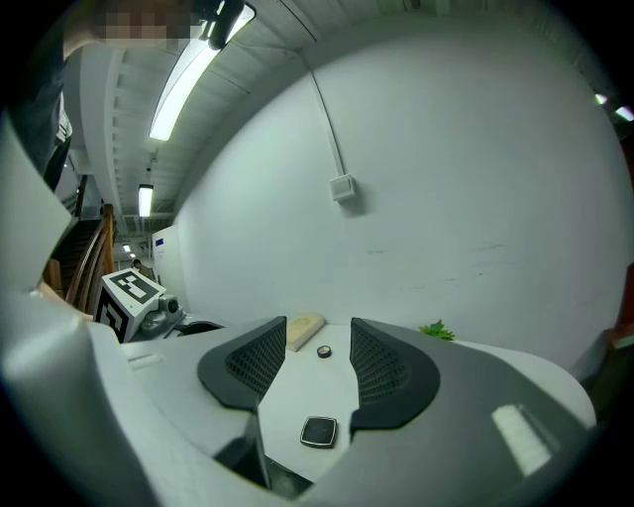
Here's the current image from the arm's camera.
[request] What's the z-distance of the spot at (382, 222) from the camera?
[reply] 20 inches.
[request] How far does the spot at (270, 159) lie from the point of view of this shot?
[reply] 30 inches.
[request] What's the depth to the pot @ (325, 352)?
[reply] 18 inches.
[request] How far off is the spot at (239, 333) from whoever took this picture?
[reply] 3 inches.
